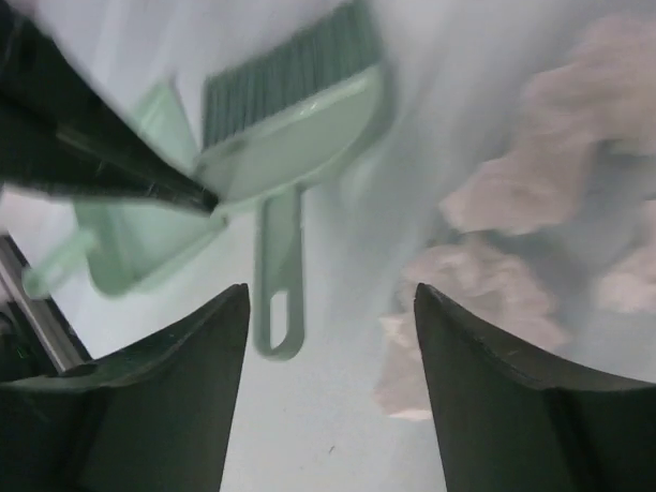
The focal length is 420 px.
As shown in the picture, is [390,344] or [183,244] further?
[183,244]

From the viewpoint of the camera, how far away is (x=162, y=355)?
0.087 meters

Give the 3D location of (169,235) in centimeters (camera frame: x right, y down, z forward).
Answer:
(-12.3, -0.8, 32.7)

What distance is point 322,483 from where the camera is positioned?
23.3 centimetres

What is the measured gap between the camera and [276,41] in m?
0.274

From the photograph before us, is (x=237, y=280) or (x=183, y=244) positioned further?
(x=183, y=244)

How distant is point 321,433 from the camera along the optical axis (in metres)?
0.235

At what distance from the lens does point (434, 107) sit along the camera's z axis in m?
0.207

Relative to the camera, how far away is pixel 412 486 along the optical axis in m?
0.202

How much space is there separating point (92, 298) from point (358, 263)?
0.962ft

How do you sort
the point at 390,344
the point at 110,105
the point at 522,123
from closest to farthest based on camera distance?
1. the point at 110,105
2. the point at 522,123
3. the point at 390,344

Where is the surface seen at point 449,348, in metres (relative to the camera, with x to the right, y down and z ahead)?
(0.031, 0.026, 0.105)

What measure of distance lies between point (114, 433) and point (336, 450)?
191 mm

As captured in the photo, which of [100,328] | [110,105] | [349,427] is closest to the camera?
[110,105]

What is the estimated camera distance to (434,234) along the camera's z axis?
20.3 centimetres

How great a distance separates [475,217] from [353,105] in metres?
0.080

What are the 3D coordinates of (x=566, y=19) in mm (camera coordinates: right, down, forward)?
(101, -96, 174)

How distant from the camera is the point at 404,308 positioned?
0.686ft

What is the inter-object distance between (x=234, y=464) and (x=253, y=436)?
0.028m

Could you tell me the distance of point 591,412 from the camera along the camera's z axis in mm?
48

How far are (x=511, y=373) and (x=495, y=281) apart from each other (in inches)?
4.49

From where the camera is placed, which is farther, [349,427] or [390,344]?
[349,427]

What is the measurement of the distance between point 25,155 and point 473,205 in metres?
0.176
